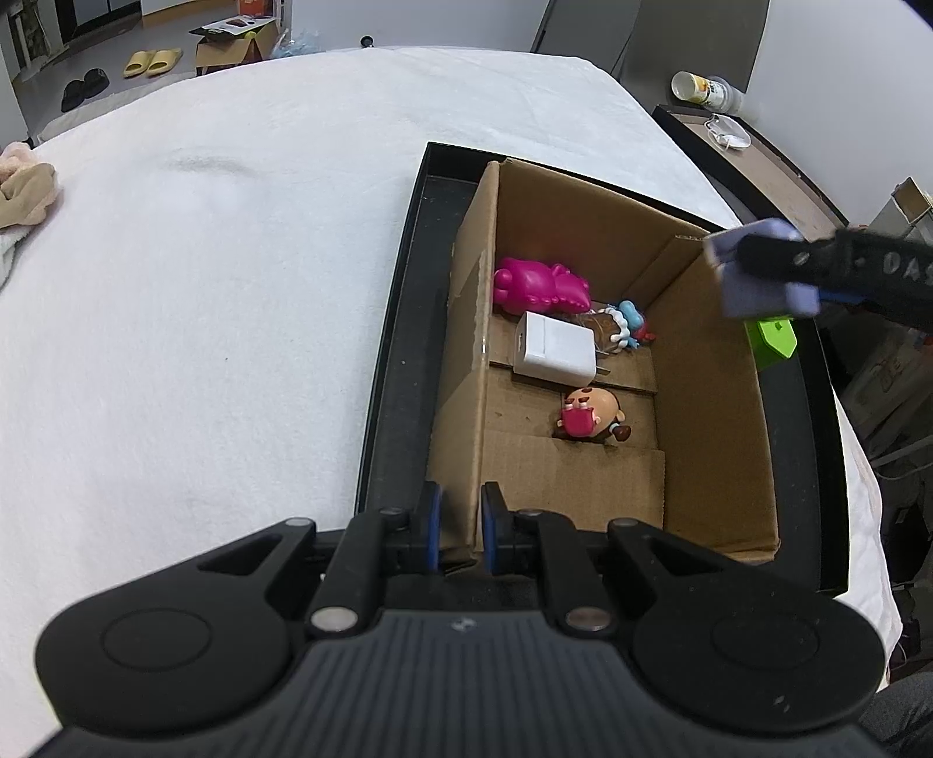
- Roughly where is the white charger relative to the camera, in millimeters? Use x right, y down, z forward for the axes and give x, y, z.
= (53, -20, 244)
